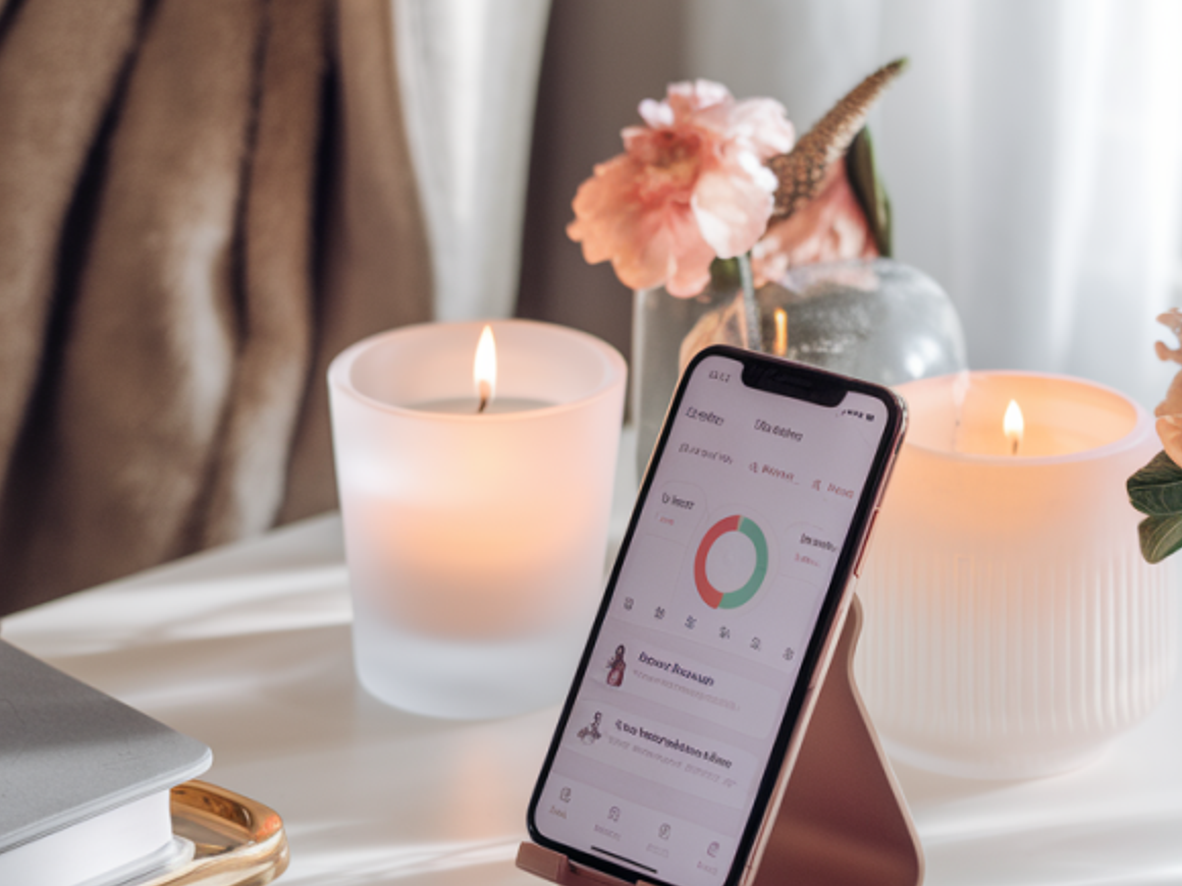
the smartphone located at (716, 622) maximum length: 14 centimetres
the frosted glass candle located at (1013, 581) grasp width: 9 centimetres
measured depth of the phone stand located at (793, 882): 81 centimetres
camera depth of the smartphone located at (716, 622): 80 centimetres
real distance the frosted glass candle located at (1013, 581) to the pink carnation located at (683, 188): 14 centimetres
